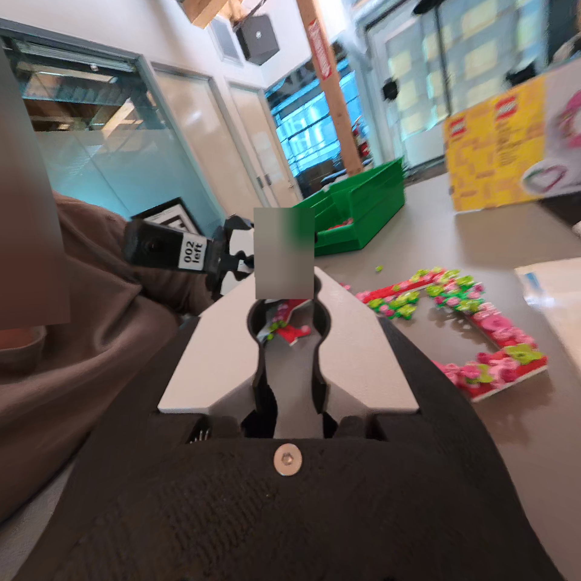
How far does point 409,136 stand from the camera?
4.928 m

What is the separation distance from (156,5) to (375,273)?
12.160ft

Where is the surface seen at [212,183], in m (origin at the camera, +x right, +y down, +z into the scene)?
(-0.866, -1.197, 2.721)

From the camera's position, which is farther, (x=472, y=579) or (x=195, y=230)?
(x=195, y=230)

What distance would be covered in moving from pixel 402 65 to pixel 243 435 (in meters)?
6.561

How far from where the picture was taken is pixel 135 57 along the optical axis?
2120 millimetres

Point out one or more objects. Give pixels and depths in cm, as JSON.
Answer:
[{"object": "separate red strip", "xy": [292, 333], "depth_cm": 27.5}]

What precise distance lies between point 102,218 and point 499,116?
54.4 centimetres

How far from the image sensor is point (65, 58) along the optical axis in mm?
1789

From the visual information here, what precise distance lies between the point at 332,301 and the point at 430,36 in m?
6.640

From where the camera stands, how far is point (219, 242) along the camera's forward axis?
256mm

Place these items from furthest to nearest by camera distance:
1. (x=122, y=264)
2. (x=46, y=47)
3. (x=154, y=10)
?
1. (x=154, y=10)
2. (x=46, y=47)
3. (x=122, y=264)

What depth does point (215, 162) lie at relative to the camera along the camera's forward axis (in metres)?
2.805

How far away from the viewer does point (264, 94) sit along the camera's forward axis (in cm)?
415.2

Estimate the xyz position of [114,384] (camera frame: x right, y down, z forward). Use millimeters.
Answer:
(-211, 113, 293)

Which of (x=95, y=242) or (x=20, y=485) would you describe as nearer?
(x=20, y=485)

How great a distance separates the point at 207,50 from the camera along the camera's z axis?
2.901 meters

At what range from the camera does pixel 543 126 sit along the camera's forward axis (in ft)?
0.963
